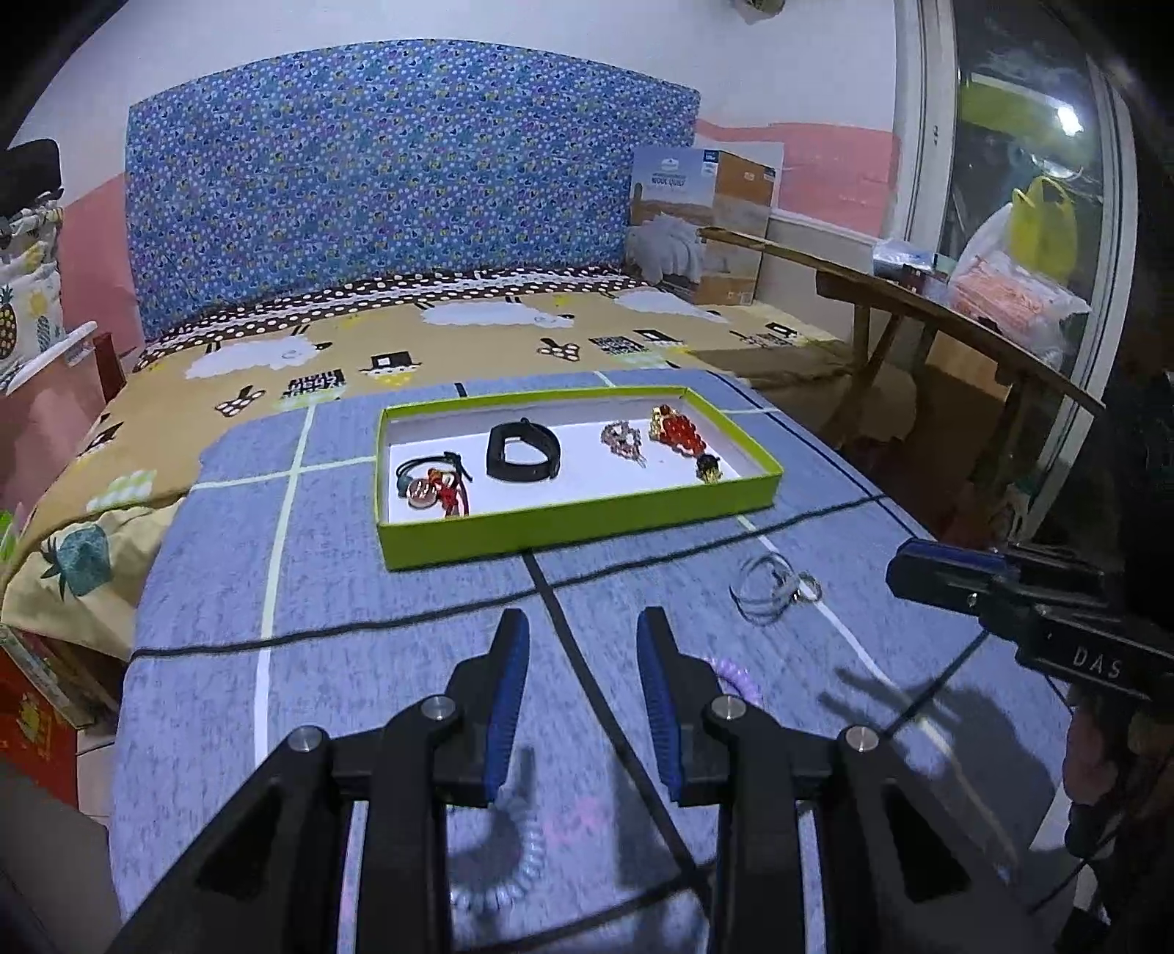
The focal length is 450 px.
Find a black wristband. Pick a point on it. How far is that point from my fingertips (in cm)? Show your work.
Where the fingertips would meet: at (579, 622), depth ~ 13.1 cm
Black wristband: at (527, 432), depth ~ 35.4 cm
Ahead = object depth - fingertip depth = 35.4 - 13.1 = 22.3 cm
Right of the fingertips ~ -4.2 cm
Down from the fingertips ~ -9.2 cm
Distance = sqrt(ahead**2 + right**2 + down**2) = sqrt(22.3**2 + (-4.2)**2 + (-9.2)**2) = 24.5 cm
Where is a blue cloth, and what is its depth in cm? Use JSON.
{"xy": [365, 687], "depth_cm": 18.0}
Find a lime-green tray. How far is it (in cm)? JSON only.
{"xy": [507, 531], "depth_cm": 25.1}
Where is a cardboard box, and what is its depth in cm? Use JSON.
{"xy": [682, 190], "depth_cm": 111.9}
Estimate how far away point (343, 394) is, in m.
0.56
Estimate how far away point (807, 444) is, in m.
0.42
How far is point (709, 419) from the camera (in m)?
0.39
